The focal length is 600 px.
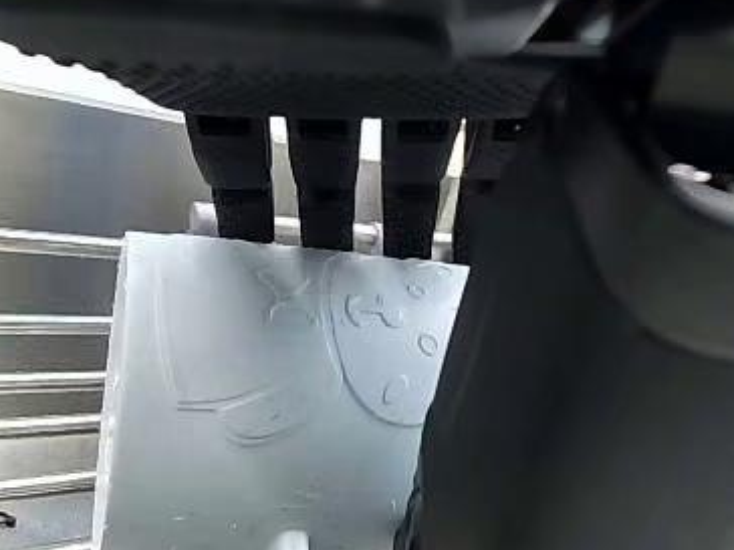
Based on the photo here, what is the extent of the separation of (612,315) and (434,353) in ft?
0.224

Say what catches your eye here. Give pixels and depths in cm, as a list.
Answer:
- pale translucent cup (269, 414): 10.3 cm

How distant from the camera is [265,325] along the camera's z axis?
108 mm

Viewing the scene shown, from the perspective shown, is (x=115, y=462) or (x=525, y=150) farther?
(x=115, y=462)

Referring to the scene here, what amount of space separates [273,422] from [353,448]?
1.6 cm

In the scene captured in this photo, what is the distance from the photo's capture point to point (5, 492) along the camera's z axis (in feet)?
0.462

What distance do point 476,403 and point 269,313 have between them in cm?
5.5

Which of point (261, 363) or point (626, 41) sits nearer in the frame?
point (626, 41)

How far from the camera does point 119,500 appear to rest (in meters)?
0.094

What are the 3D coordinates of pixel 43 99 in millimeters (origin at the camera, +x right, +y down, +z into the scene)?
(-169, -92, 316)

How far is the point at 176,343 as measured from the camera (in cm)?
10.1

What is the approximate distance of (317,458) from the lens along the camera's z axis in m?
0.104

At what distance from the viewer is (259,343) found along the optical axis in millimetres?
107

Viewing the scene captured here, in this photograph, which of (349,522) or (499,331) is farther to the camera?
(349,522)

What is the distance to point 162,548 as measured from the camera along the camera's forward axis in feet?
0.325

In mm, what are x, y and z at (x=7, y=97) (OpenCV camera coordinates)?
(-183, -90, 308)

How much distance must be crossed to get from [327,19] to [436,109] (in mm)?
20

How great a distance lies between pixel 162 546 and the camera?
0.325 ft
